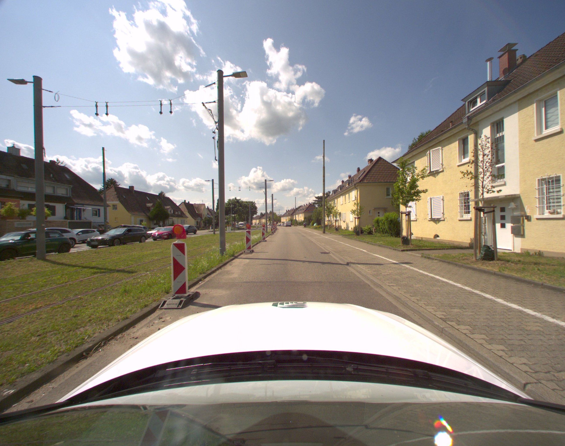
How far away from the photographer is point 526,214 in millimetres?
8163

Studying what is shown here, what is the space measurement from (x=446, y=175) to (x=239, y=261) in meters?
12.6

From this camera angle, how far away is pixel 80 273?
24.0ft

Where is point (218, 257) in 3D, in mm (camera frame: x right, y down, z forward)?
(-2719, 1385, 8419)

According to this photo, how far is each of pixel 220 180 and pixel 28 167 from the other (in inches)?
1424

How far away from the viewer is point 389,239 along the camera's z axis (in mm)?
14734

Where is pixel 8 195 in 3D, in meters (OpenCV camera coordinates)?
(-30.12, -2.79, 22.91)

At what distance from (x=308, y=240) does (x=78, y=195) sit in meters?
36.3

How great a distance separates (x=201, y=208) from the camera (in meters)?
79.1

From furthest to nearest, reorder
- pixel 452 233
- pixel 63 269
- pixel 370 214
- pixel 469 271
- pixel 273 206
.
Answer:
pixel 273 206 > pixel 370 214 > pixel 452 233 > pixel 63 269 > pixel 469 271

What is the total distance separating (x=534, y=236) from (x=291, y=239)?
1356cm

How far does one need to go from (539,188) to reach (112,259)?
60.1ft

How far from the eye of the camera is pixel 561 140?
7.11m

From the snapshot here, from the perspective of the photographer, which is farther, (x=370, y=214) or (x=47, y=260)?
(x=370, y=214)

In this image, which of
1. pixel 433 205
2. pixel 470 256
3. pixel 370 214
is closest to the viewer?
pixel 470 256

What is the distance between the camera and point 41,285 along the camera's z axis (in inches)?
227

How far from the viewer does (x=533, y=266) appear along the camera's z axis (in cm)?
583

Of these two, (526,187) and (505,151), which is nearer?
(526,187)

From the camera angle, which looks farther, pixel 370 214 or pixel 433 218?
pixel 370 214

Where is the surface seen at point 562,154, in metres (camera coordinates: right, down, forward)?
(9.27, -2.23, 7.11)

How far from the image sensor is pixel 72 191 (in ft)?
103

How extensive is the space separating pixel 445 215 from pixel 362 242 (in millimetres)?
4945

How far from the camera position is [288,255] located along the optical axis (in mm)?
9435
